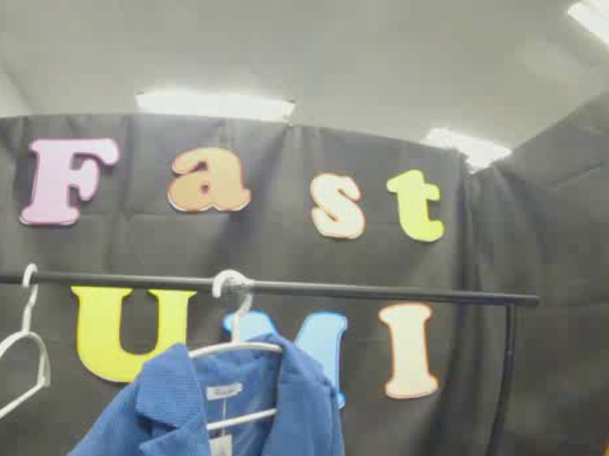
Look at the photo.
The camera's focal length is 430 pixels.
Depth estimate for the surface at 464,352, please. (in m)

1.121 m or so.

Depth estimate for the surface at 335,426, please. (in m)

0.577 m or so.

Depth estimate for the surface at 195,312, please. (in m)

1.060 m or so.

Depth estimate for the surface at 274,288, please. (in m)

0.542 m or so.

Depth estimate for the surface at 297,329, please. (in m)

1.072 m or so.

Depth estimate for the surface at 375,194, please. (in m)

1.286 m or so.

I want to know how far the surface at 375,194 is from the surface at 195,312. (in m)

Straight line: 0.665 m.

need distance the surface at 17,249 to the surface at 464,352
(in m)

Roughly 1.320 m.

